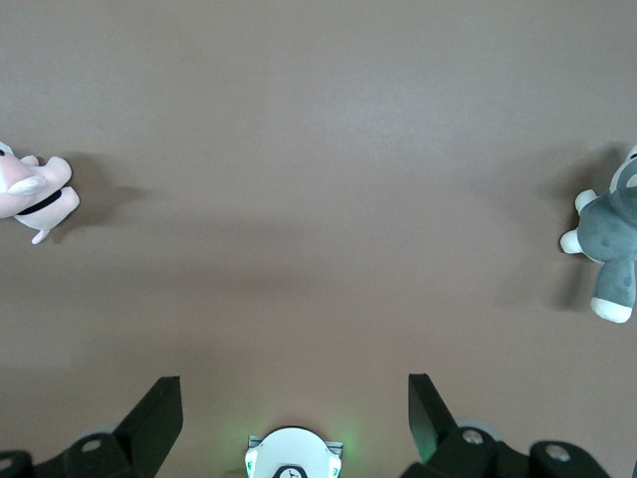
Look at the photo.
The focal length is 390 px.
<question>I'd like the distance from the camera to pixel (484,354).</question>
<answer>about 71.8cm</answer>
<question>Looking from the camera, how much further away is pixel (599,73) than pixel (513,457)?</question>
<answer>about 51.2cm</answer>
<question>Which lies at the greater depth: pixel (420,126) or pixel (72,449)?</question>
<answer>pixel (420,126)</answer>
